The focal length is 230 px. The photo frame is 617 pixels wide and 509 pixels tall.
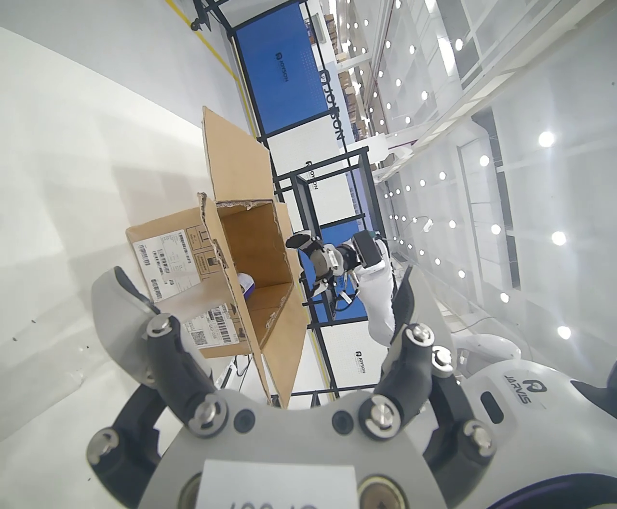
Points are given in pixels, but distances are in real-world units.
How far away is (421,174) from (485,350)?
5.958m

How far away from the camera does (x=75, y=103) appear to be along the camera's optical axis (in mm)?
299

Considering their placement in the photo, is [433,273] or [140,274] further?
[433,273]

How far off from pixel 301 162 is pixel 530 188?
354.0 cm

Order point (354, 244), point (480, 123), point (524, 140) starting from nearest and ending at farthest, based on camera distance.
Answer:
1. point (354, 244)
2. point (524, 140)
3. point (480, 123)

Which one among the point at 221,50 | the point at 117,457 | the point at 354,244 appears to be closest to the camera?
the point at 117,457

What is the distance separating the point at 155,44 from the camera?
4.941 feet

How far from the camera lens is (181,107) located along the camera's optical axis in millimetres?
1681

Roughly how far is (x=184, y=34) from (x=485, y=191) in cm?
502.5

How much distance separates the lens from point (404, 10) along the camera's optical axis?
3.578 m

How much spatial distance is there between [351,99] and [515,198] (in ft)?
11.467

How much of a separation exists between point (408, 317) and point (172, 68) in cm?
235.1

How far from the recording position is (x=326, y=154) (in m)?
3.090

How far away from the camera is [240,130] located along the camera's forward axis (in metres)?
0.401

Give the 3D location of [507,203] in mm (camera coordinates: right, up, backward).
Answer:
(3635, 949, -3748)

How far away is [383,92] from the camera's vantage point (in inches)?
195.52

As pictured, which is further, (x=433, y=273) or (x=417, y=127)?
(x=433, y=273)

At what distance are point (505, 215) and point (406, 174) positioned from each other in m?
2.619

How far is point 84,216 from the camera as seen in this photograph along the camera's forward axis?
0.291 meters

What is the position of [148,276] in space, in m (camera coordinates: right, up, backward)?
(-0.234, -0.029, -0.362)

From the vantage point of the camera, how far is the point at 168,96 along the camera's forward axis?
1.564 m

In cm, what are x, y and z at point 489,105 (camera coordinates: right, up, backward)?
(323.2, 254.6, -356.6)
